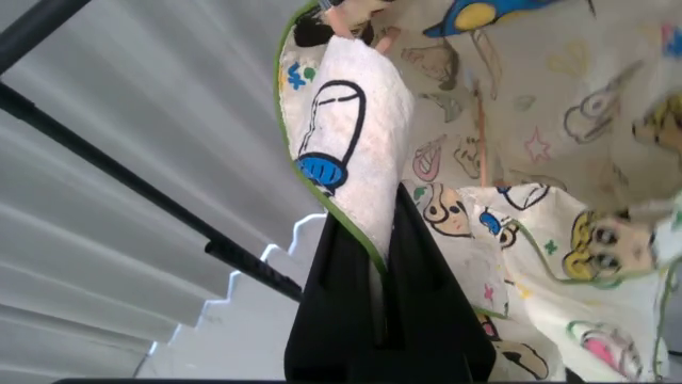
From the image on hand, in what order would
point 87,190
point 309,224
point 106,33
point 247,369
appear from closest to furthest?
point 106,33 → point 87,190 → point 247,369 → point 309,224

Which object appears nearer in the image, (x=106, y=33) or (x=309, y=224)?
(x=106, y=33)

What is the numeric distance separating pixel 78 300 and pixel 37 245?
28.8cm

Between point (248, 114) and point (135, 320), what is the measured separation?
1002 mm

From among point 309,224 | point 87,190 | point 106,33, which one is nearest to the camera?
point 106,33

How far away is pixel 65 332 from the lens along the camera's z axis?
52.70 inches

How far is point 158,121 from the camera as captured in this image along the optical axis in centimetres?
103.8

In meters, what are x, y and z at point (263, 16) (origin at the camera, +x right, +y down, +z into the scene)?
(-0.212, -0.501, 0.981)

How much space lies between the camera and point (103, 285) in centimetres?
126.6

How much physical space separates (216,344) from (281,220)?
1.899 ft

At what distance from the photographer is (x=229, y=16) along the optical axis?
947 millimetres

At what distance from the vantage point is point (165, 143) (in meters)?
1.083

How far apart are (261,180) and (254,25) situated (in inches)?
21.93

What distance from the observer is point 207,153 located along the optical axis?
1167 mm

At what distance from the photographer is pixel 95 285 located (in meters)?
1.250

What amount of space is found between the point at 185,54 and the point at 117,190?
1.602ft

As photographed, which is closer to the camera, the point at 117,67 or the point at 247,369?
the point at 117,67

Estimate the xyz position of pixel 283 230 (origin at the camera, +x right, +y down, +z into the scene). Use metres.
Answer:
(-0.238, 0.167, 1.521)

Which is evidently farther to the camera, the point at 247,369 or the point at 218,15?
the point at 247,369

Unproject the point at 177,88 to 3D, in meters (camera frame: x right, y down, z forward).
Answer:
(-0.468, -0.305, 1.004)

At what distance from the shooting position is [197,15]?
917 millimetres

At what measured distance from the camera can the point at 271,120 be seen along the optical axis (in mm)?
1186

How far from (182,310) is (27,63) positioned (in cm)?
106.9
